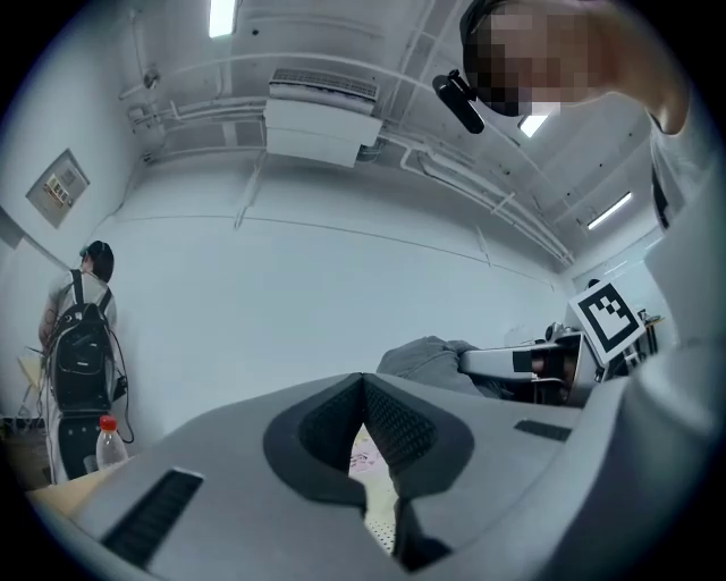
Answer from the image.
is point <231, 271> behind point <508, 296> depth-wise
Answer yes or no. No
is point <278, 292> behind point <466, 279> depth-wise
Answer yes or no. No
how far away is point <383, 135> from the camera in this shot
Roughly is fine. Around 1.2 meters
